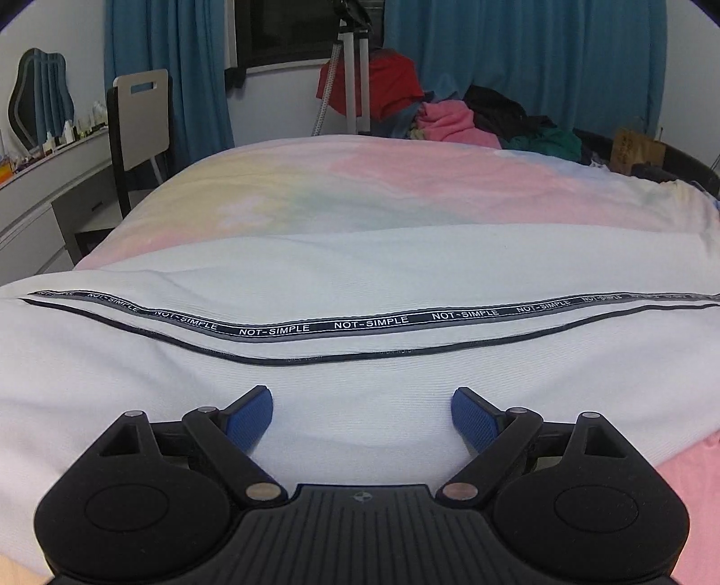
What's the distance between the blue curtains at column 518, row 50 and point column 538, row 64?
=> around 14.1 cm
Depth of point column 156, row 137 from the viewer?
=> around 107.2 cm
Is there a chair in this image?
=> yes
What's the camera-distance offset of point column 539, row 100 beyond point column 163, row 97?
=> around 32.8 cm
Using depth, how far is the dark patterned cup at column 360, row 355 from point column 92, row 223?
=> I don't see any dark patterned cup in this image.
